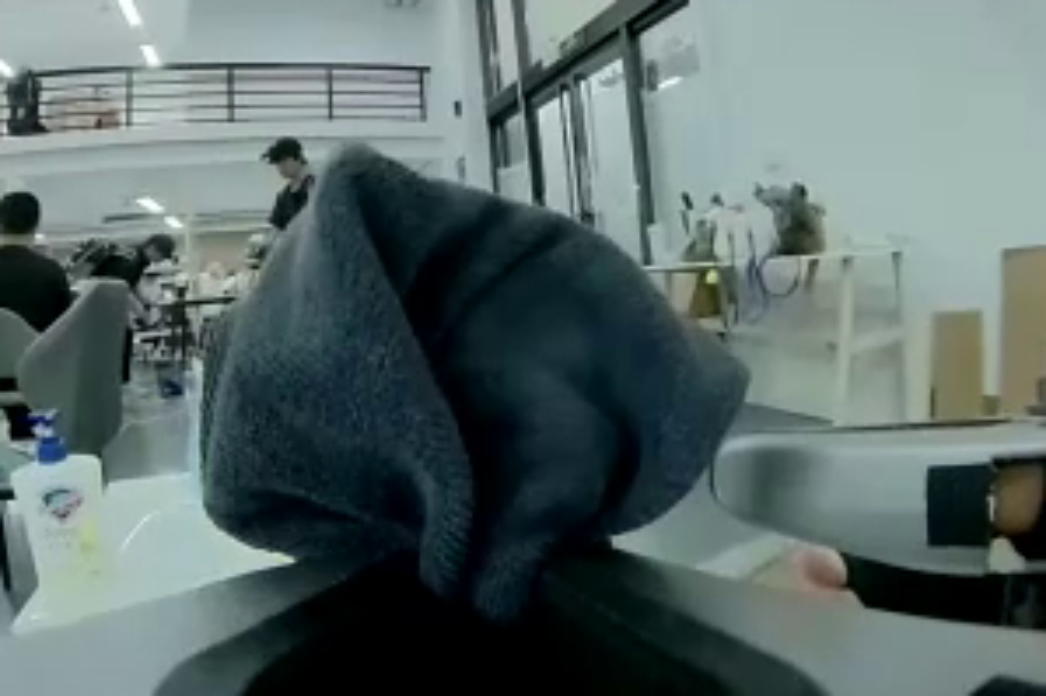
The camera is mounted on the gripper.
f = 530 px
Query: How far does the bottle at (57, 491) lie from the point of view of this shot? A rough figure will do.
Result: ~43 centimeters
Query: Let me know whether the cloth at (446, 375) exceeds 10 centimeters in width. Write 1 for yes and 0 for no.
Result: 0
